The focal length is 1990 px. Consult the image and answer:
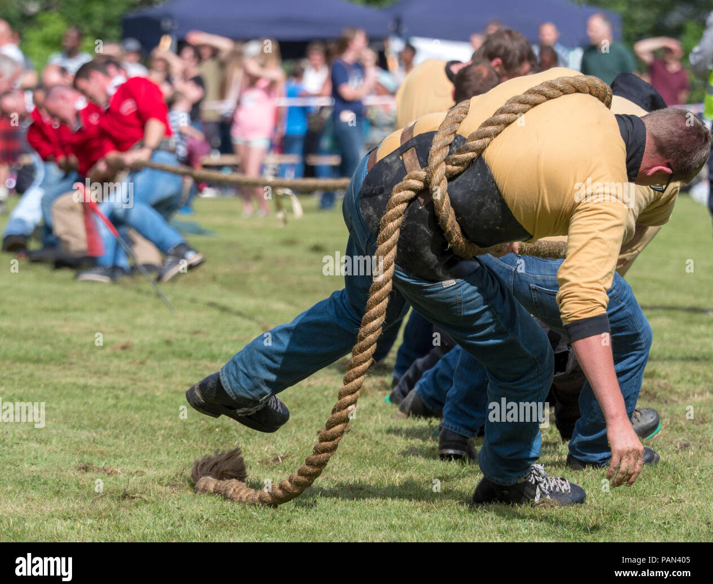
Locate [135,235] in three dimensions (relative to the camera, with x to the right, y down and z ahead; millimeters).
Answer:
(-2105, -542, 19028)

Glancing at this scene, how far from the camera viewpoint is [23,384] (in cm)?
1077

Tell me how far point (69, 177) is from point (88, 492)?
40.8ft

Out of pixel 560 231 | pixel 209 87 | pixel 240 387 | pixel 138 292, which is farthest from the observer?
pixel 209 87

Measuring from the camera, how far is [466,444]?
875cm

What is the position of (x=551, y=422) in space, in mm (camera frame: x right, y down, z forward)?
(982, 654, 10033)

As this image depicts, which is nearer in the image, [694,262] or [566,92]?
[566,92]

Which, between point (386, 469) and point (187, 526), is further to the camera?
point (386, 469)

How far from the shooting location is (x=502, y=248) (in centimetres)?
729

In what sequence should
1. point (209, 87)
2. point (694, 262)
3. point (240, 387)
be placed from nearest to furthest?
1. point (240, 387)
2. point (694, 262)
3. point (209, 87)

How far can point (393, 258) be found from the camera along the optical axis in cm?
643

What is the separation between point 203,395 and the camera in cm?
759

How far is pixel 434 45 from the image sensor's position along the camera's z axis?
40818 mm

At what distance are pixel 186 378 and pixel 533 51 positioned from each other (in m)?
2.70

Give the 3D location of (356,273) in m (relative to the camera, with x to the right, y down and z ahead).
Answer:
(0.00, -0.06, 6.94)

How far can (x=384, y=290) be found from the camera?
6.56m

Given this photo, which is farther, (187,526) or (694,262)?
(694,262)

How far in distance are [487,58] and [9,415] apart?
3.05 metres

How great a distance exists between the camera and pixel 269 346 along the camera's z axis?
23.9ft

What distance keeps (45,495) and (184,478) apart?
0.72 metres

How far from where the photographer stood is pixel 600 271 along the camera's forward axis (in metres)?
5.83

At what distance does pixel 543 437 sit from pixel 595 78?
127 inches

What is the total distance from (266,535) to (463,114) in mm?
1566
